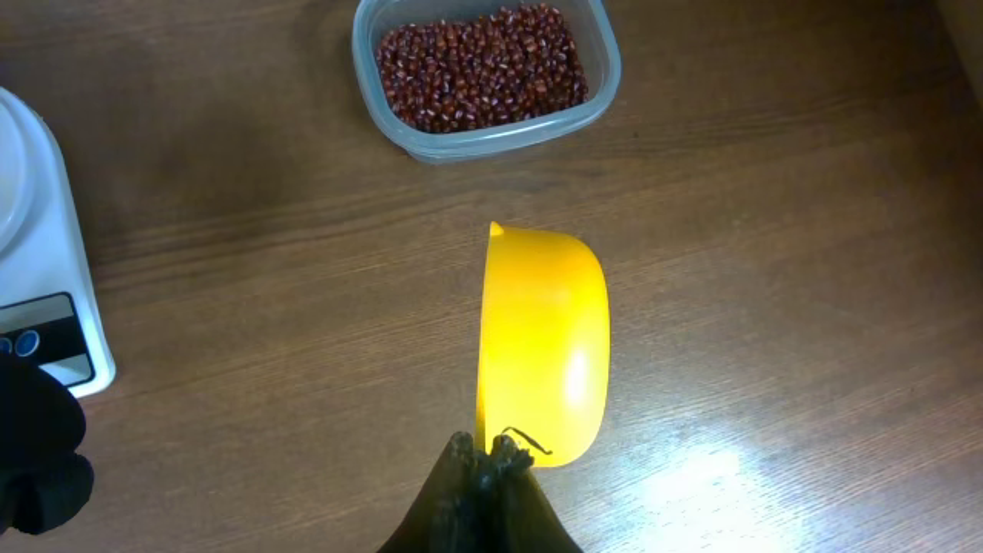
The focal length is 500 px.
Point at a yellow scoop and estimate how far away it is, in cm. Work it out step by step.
Pixel: (544, 363)
Opposite edges: (481, 342), (609, 349)
Size in pixels = sqrt((609 - 481)**2 + (349 - 342)**2) = 128 px
Real size ~ 2.6 cm
Depth = focal length * real size / size in pixels = 500 * 2.6 / 128 = 10.2 cm
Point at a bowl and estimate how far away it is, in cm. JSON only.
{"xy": [499, 135], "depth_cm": 29.5}
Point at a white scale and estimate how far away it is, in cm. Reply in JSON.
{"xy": [52, 332], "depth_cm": 29.1}
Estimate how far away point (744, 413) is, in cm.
36.6
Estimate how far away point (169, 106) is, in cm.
34.2
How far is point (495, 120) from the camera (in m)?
0.33
